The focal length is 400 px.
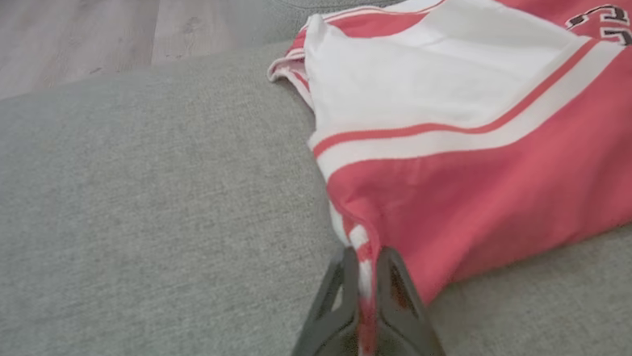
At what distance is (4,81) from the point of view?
3.925ft

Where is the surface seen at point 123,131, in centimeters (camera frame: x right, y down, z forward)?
(-8.9, -2.1, 19.9)

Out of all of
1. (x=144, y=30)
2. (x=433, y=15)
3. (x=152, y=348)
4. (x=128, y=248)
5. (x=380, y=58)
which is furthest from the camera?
(x=144, y=30)

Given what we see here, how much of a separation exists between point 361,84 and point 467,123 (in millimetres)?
49

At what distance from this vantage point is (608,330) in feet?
0.302

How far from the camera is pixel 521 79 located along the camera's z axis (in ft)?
0.525

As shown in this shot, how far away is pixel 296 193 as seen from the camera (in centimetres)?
14.7

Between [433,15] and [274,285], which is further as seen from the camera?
[433,15]

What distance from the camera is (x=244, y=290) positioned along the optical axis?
0.386 ft

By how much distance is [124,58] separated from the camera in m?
1.229

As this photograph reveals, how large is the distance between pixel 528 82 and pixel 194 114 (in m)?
0.152

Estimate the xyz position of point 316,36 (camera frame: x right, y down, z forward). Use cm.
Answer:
(0.1, -6.8, 20.2)

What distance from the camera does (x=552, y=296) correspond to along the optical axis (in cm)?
10.2

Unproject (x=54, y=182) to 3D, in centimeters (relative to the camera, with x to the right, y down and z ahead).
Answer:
(-10.6, 0.2, 17.3)

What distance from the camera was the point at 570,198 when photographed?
0.380 feet

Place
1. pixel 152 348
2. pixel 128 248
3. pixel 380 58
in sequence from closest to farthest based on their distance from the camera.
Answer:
pixel 152 348
pixel 128 248
pixel 380 58

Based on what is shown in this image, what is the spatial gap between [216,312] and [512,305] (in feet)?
0.276

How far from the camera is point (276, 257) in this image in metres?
0.125

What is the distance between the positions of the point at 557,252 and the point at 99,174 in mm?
174

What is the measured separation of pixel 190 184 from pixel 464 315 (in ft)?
0.362

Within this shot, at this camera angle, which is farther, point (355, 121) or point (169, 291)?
point (355, 121)

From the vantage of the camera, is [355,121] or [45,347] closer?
[45,347]
